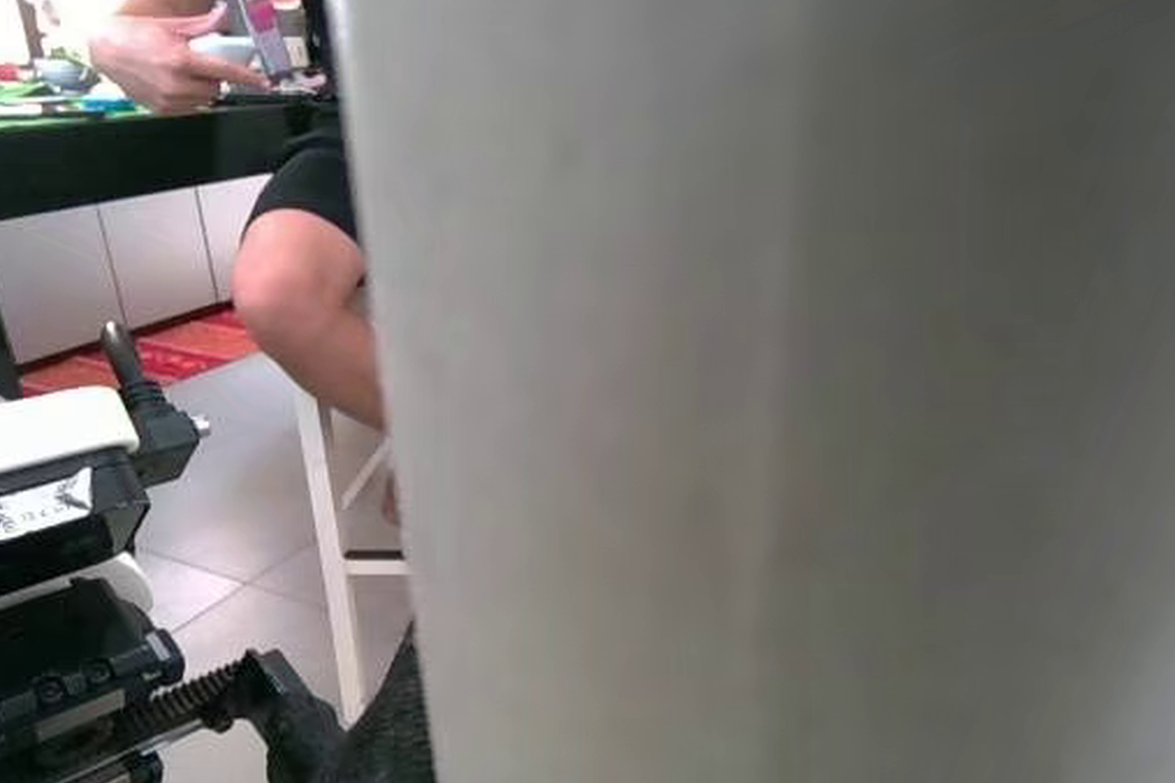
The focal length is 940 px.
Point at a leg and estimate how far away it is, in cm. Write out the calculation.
Pixel: (300, 269)
Endpoints: (289, 209), (314, 395)
Span in the image = √((314 − 289)² + (395 − 209)²) = 188 px
Real span ≈ 17.3 cm
Depth = focal length × real span ÷ span in the image = 940 × 17.3 ÷ 188 = 86.5 cm
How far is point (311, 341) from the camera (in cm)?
87.1
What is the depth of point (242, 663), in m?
0.227
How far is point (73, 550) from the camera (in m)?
0.189
